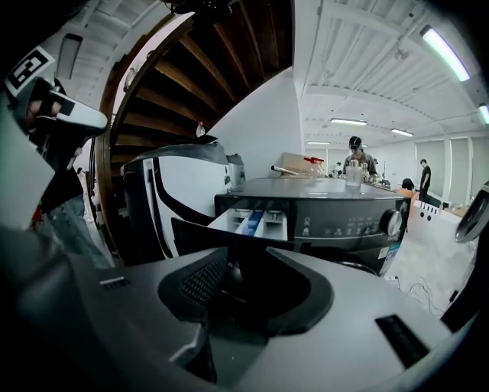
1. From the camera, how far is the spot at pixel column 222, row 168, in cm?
64.3 cm
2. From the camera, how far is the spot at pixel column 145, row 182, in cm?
47.1 cm
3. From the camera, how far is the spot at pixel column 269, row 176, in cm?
169.4 cm
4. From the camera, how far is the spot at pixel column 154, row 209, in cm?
48.8 cm
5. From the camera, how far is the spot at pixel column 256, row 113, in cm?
148.5 cm
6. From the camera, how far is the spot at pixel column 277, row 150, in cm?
158.5 cm
